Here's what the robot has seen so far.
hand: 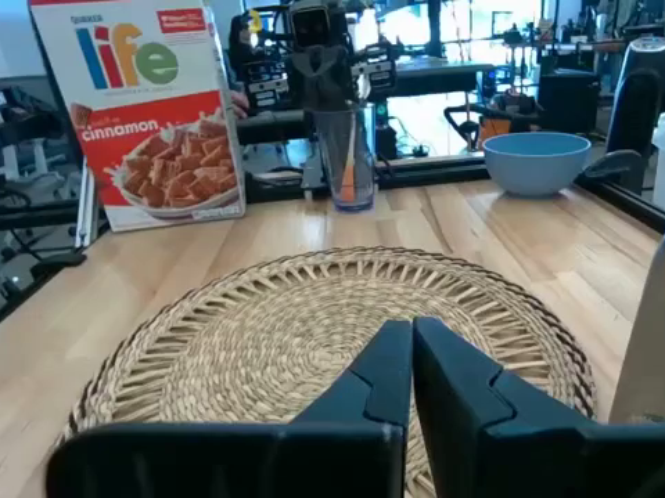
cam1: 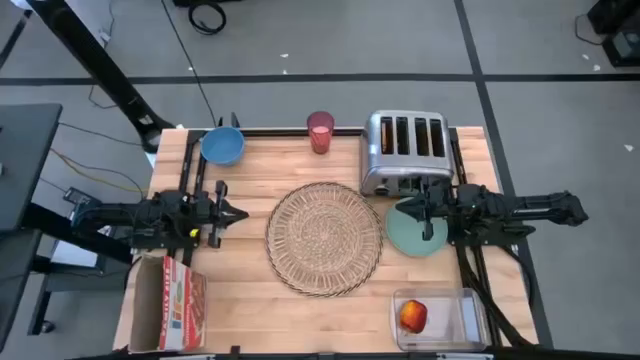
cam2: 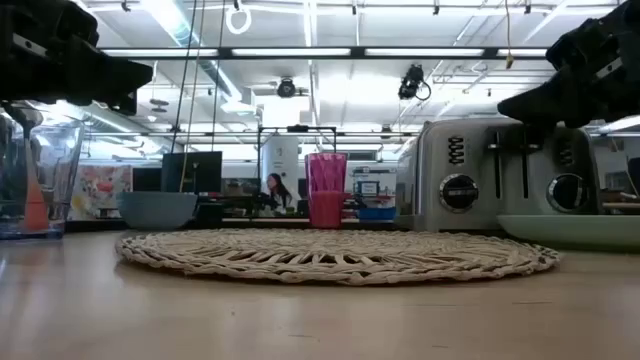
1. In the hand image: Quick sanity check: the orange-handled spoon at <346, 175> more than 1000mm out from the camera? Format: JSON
{"answer": false}
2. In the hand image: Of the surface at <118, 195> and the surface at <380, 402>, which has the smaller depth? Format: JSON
{"answer": "surface at <380, 402>"}
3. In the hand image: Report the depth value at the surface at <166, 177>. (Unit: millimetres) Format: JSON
{"answer_mm": 658}
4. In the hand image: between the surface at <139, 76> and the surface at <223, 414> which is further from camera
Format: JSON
{"answer": "surface at <139, 76>"}
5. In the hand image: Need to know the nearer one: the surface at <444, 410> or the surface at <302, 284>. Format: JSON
{"answer": "surface at <444, 410>"}
